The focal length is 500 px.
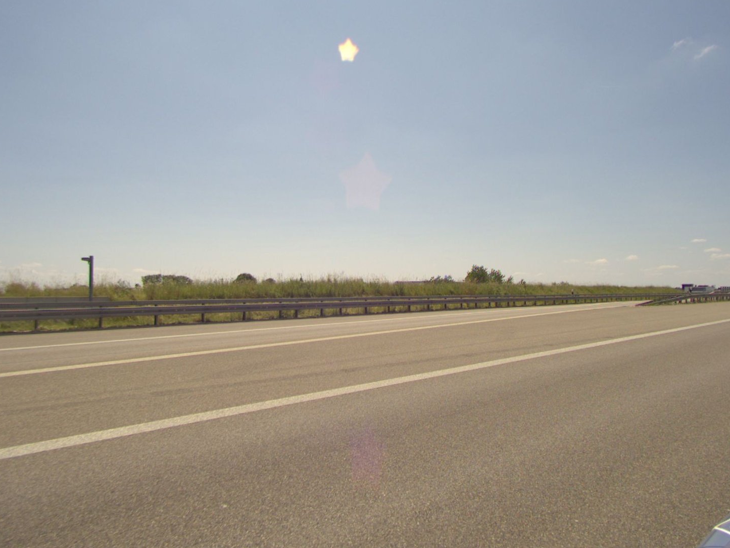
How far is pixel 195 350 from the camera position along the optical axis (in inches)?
399

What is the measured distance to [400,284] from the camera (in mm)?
34682

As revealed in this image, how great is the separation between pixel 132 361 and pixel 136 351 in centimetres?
135

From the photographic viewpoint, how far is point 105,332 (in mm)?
14474

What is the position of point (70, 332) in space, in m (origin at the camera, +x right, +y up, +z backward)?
(-8.85, -1.70, -14.47)

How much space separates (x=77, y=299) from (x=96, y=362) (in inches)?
475

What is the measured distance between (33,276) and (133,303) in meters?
4.83

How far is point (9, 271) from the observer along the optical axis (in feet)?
57.9

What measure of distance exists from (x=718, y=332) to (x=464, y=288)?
25.0m

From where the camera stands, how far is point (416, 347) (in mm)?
11050

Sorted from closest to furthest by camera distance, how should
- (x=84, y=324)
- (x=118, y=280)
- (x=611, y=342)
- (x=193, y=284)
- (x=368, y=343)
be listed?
(x=368, y=343)
(x=611, y=342)
(x=84, y=324)
(x=118, y=280)
(x=193, y=284)

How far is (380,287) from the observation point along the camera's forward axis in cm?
3256

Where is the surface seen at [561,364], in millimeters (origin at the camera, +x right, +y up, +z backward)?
(3473, -1548, -9194)

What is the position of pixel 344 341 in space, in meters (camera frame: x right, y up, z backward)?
(-0.50, -1.55, -11.94)

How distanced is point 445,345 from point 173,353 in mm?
5931

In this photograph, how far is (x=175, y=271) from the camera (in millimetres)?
21927

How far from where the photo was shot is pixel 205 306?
19356mm

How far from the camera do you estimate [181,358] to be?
9023 millimetres

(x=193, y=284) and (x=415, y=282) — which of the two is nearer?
(x=193, y=284)

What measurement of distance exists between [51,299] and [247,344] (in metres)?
11.4

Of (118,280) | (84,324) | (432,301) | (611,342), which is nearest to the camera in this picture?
(611,342)

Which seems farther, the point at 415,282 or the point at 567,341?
the point at 415,282

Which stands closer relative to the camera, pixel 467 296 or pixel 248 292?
pixel 248 292
